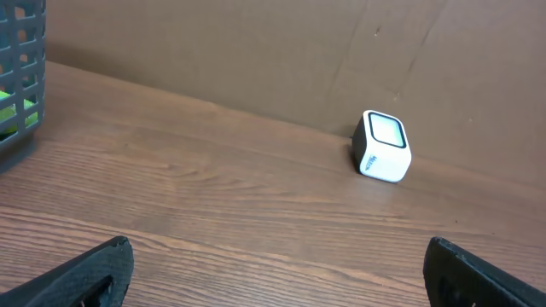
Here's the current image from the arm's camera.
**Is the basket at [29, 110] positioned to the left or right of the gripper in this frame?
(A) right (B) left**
(B) left

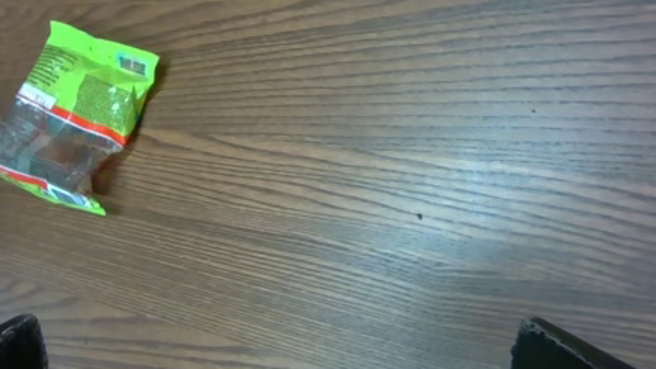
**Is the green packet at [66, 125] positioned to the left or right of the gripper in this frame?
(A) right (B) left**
(B) left

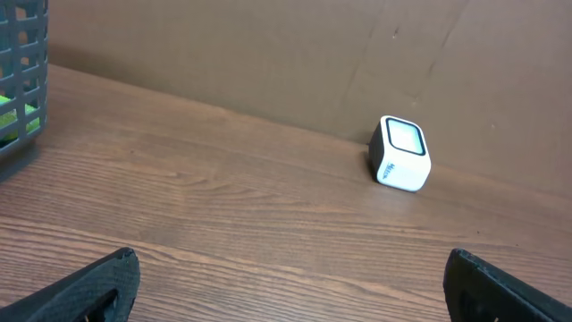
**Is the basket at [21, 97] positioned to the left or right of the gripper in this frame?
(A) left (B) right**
(A) left

